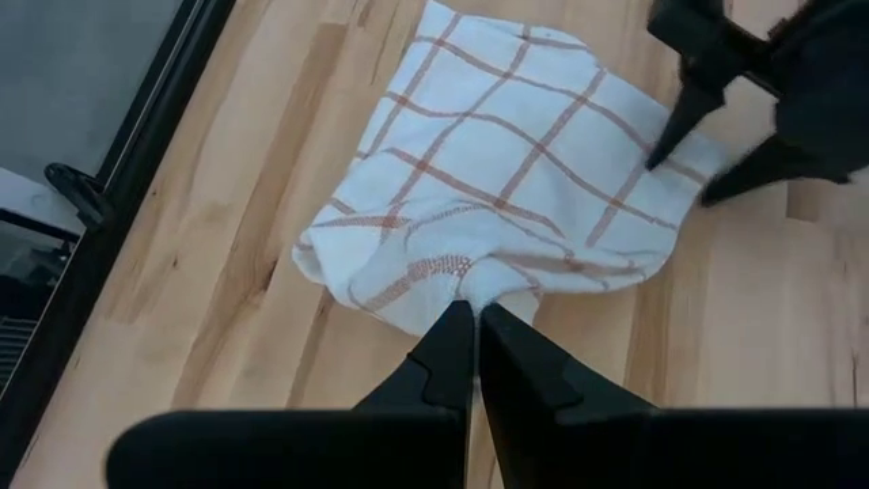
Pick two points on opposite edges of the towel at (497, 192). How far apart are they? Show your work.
Real size ≈ 23.2 cm
Endpoints: (370, 122), (649, 276)
Size in the image = √((649 − 370)² + (276 − 122)²) = 319 px
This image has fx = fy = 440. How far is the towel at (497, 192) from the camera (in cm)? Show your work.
Distance from the camera = focal length × real size / size in the image = 440 × 23.2 / 319 = 32.0 cm
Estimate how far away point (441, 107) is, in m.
0.329
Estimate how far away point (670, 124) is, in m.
0.282
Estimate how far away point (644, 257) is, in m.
0.292
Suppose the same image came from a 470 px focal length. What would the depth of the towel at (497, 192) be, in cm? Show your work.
Distance from the camera = focal length × real size / size in the image = 470 × 23.2 / 319 = 34.2 cm
